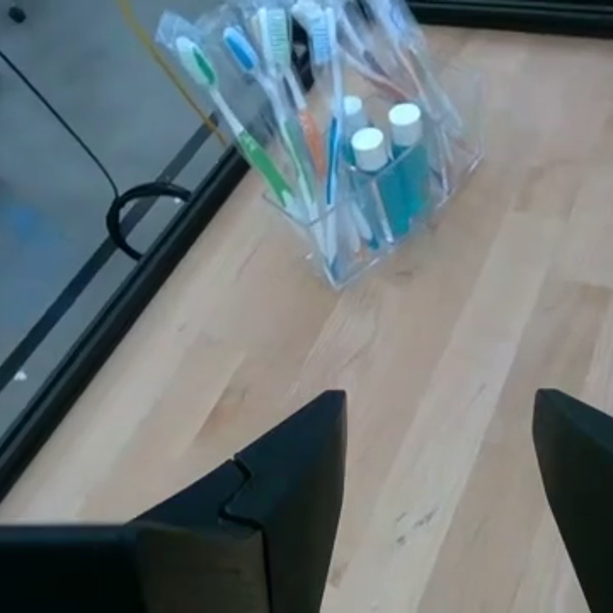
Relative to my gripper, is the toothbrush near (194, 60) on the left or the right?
Left for the toothbrush near (194, 60).
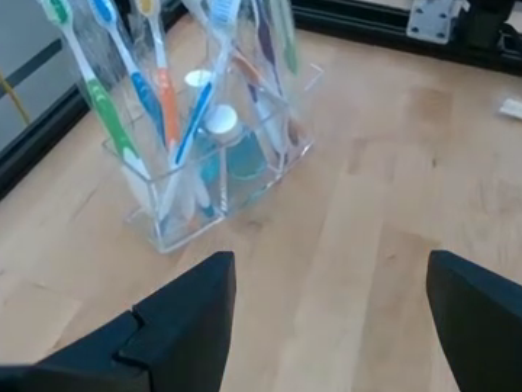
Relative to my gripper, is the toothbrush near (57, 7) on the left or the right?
Left for the toothbrush near (57, 7).
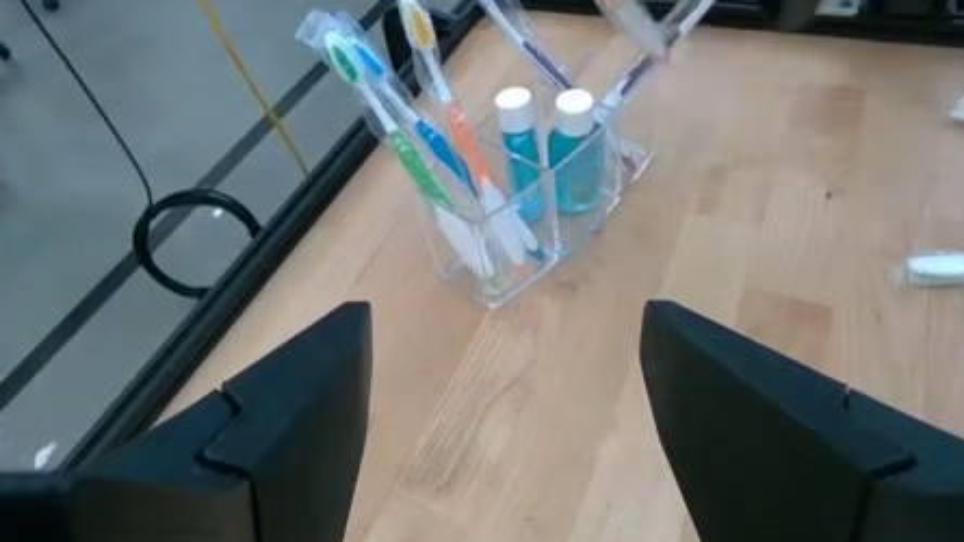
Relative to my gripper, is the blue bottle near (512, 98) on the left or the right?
Right for the blue bottle near (512, 98).
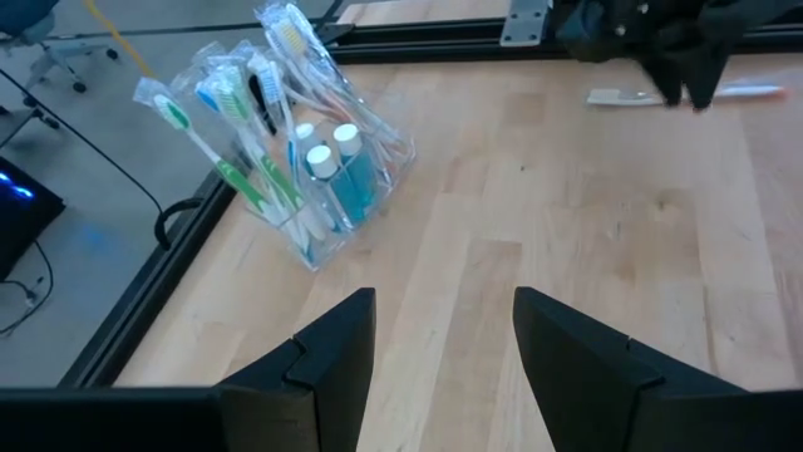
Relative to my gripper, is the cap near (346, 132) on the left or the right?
Left for the cap near (346, 132).
